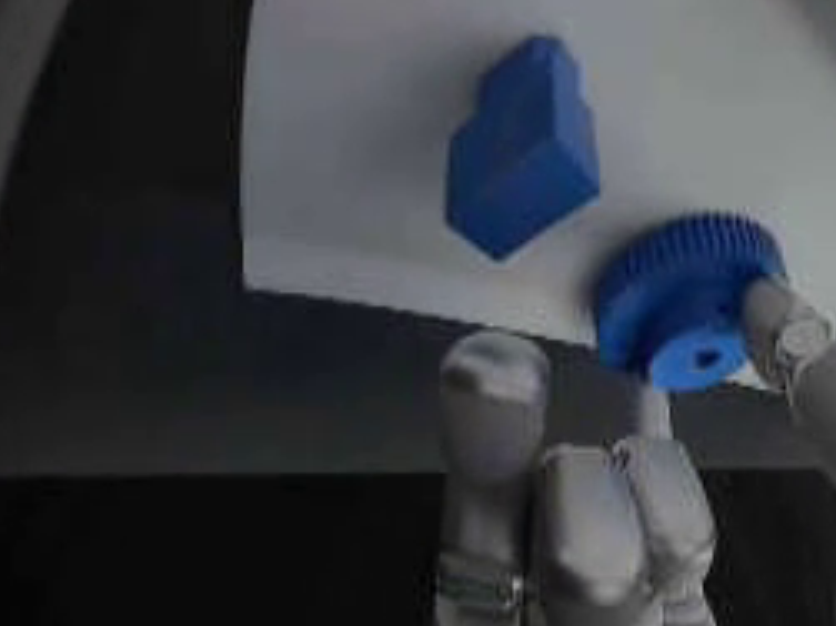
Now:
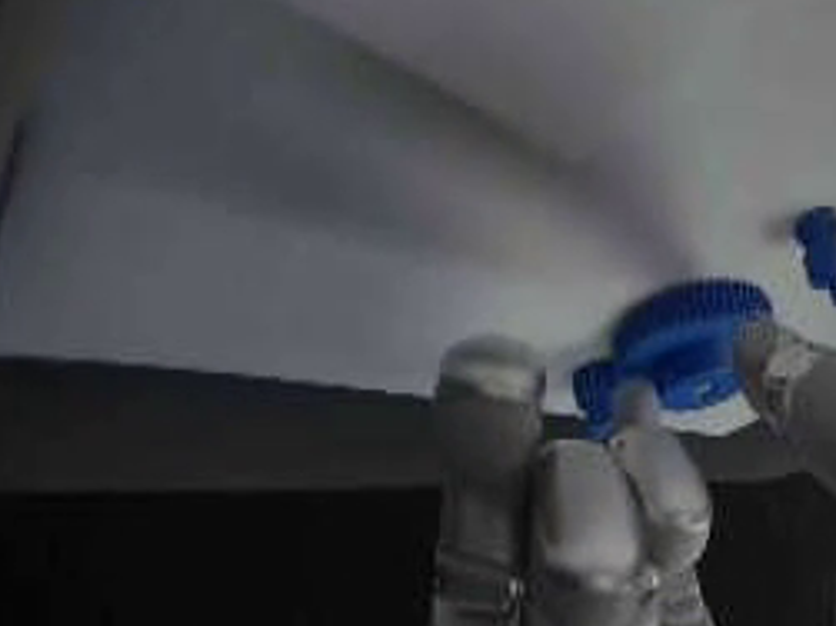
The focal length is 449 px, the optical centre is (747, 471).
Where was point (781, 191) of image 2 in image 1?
out of view
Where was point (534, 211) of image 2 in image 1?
out of view
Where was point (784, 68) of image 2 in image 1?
out of view
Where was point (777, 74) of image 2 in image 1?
out of view
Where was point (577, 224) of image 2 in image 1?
out of view
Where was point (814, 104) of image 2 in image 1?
out of view
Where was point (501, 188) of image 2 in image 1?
out of view
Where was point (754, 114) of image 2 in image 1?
out of view
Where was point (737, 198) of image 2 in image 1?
out of view
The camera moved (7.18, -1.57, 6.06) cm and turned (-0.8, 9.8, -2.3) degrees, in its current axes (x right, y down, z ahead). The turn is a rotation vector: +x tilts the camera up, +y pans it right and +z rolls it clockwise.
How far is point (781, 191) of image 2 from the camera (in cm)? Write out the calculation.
Match in image 1: out of view, so can't triangulate
Estimated depth ≈ 10.7 cm
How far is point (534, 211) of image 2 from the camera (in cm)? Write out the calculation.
Match in image 1: out of view, so can't triangulate
Estimated depth ≈ 8.7 cm
